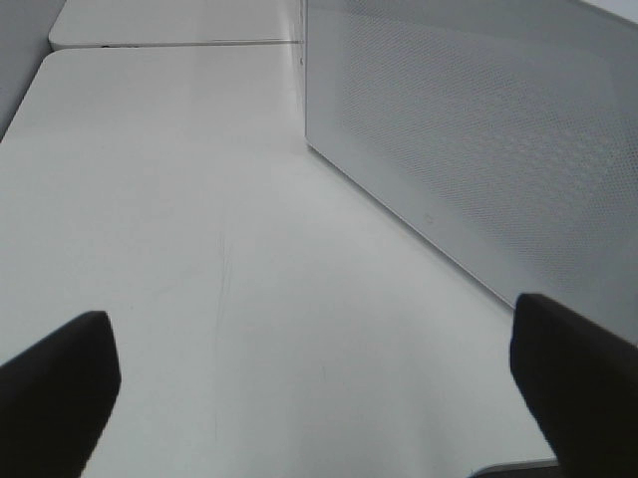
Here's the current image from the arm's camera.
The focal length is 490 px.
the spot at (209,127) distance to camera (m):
0.58
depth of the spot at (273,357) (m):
0.40
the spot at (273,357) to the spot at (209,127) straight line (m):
0.30
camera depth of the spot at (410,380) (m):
0.38
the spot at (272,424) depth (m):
0.36
